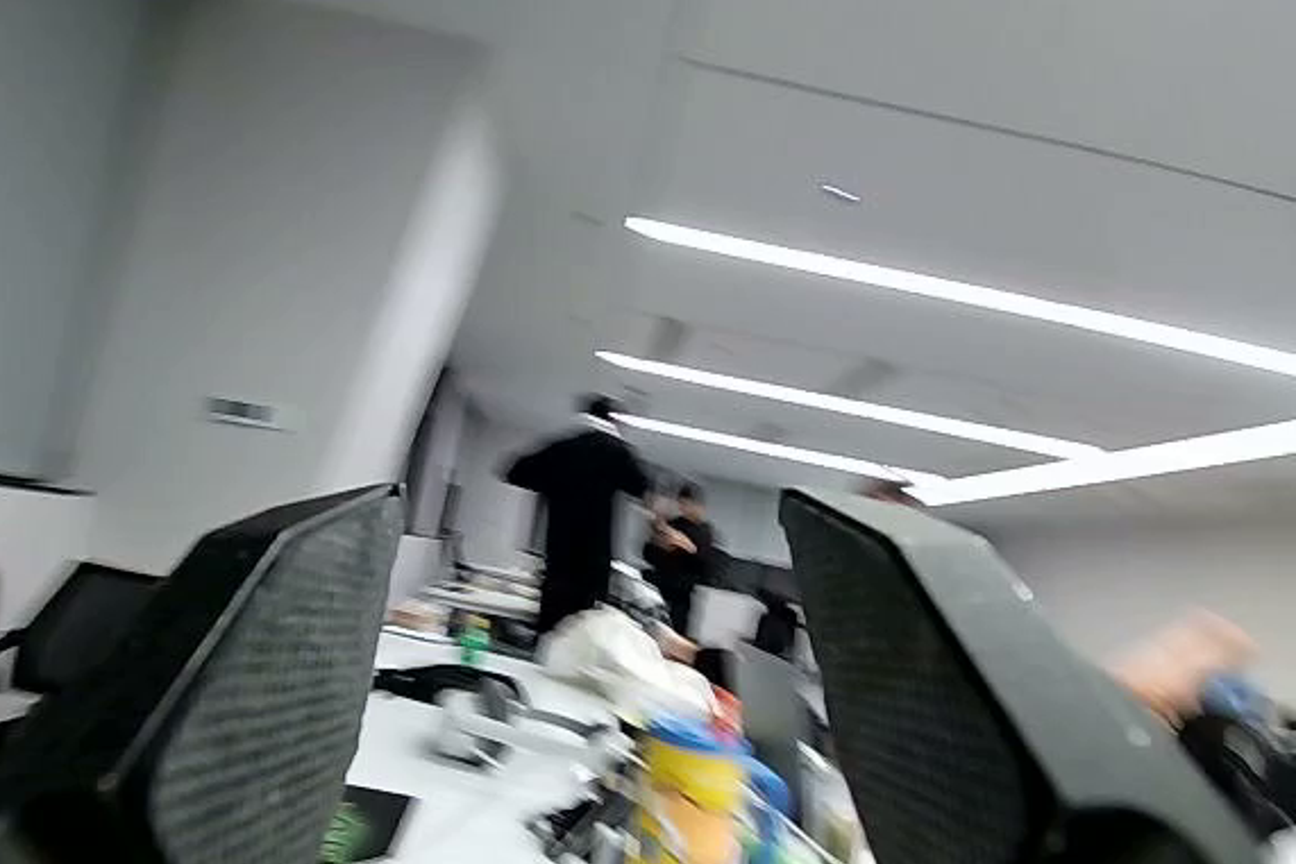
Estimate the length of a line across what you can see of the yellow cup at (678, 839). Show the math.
Real size: about 8.1 cm
Endpoints: (636, 833), (735, 848)
Size in the image = sqrt((735 - 636)^2 + (848 - 833)^2) = 100 px
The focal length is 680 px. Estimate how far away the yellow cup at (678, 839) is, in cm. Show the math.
Distance from the camera = focal length * real size / size in the image = 680 * 8.1 / 100 = 55.1 cm
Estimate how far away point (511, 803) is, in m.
0.898
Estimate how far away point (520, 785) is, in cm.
97.1
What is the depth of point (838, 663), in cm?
8.1
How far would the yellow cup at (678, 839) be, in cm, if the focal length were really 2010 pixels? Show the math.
Distance from the camera = focal length * real size / size in the image = 2010 * 8.1 / 100 = 162.8 cm
